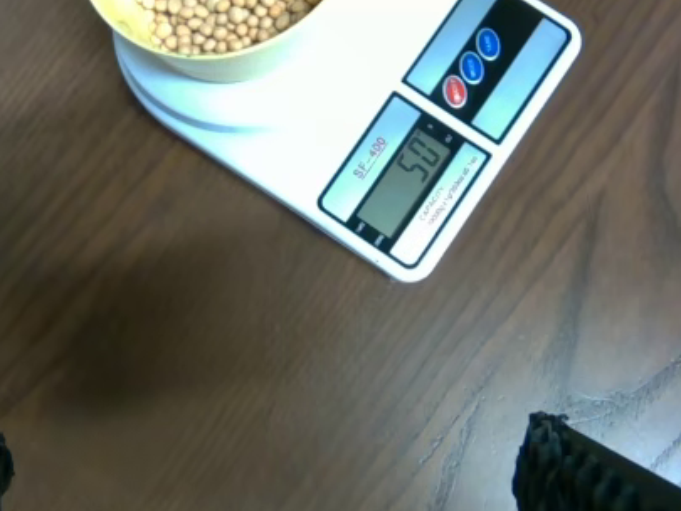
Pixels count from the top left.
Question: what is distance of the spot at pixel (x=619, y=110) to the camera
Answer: 28.6 cm

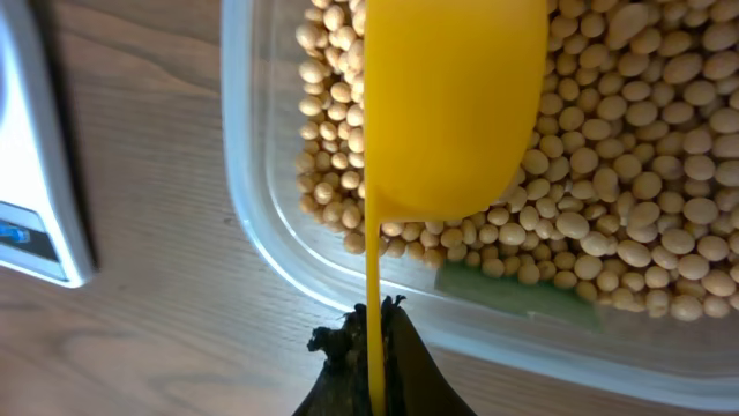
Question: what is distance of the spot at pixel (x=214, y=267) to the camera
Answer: 21.9 cm

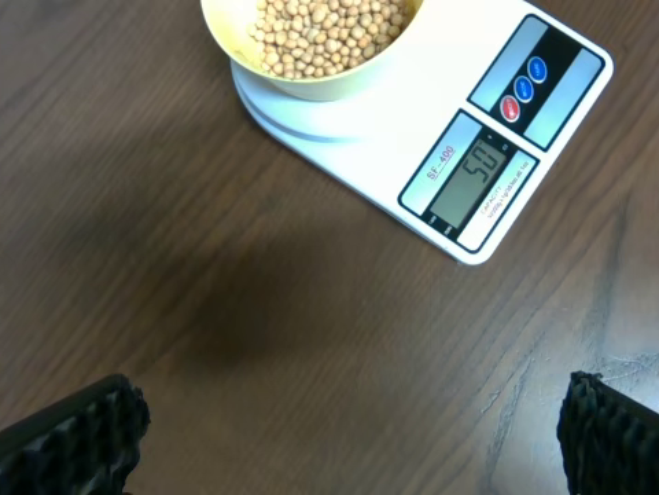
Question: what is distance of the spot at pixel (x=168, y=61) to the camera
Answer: 32.8 cm

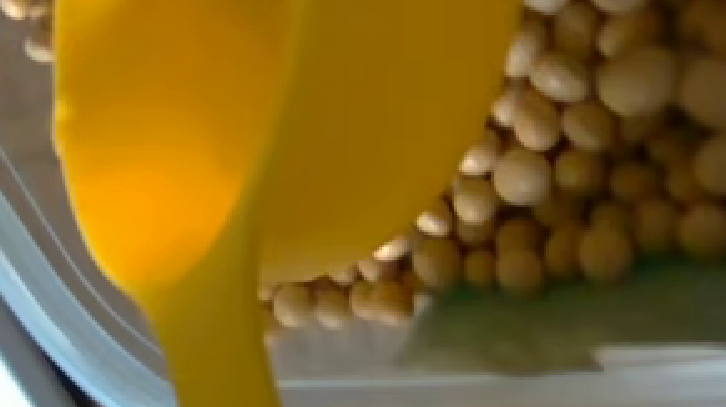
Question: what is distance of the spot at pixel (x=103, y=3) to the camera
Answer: 10.3 cm

